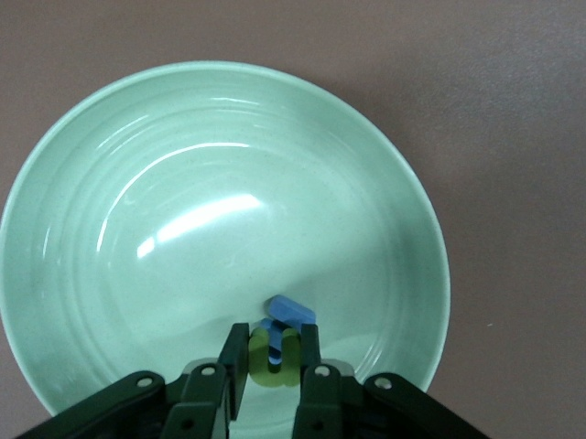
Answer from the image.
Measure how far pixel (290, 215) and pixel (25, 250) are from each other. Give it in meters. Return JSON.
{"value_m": 0.123}

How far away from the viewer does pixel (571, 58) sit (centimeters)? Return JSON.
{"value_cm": 15.4}

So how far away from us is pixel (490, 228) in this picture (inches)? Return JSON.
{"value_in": 6.6}

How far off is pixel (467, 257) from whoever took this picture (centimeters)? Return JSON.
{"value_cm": 17.1}

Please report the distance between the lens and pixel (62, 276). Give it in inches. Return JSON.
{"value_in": 6.8}

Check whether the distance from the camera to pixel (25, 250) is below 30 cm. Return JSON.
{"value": true}

